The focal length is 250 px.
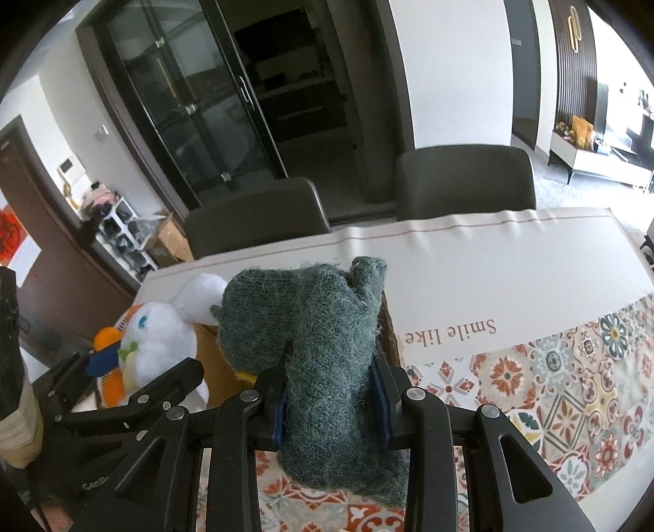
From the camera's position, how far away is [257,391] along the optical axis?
0.258ft

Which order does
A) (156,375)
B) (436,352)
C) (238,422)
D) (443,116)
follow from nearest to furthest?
(238,422) < (156,375) < (436,352) < (443,116)

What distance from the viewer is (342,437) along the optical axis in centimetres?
7.2

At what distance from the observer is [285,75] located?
2292 millimetres

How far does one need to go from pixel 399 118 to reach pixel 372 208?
68.8 centimetres

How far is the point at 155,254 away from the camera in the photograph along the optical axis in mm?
1483

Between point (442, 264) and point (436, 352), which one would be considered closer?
point (436, 352)

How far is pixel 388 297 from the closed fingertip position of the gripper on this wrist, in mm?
286

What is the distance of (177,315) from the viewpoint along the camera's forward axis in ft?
0.475

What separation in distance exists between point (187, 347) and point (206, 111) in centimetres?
142.9

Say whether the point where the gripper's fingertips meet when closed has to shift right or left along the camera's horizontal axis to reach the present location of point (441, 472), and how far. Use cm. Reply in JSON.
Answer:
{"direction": "right", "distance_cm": 2.5}

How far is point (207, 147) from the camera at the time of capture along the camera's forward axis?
1.198 metres

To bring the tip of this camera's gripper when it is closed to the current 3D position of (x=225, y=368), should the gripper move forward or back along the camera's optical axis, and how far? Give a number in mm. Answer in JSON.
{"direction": "forward", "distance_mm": 164}

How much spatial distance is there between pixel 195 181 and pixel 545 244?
5.765 ft

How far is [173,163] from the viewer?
1.232m

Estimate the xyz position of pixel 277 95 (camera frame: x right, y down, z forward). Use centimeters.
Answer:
(-62.0, -216.7, 231.0)

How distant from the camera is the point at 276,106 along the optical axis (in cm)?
242.2

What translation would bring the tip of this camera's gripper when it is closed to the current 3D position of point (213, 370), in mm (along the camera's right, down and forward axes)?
(-145, 72, 144)

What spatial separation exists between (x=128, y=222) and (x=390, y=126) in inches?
71.20

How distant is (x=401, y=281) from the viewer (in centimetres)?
41.1

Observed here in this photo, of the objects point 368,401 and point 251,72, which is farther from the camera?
point 251,72

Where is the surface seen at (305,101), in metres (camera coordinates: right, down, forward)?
(-0.296, -2.105, 2.392)

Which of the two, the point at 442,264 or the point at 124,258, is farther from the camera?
the point at 124,258

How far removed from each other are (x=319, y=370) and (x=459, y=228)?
1.548 feet

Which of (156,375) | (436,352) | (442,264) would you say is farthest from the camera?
(442,264)

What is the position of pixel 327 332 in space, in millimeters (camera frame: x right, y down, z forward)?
(-1, 18, 87)

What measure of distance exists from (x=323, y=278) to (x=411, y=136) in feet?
4.132
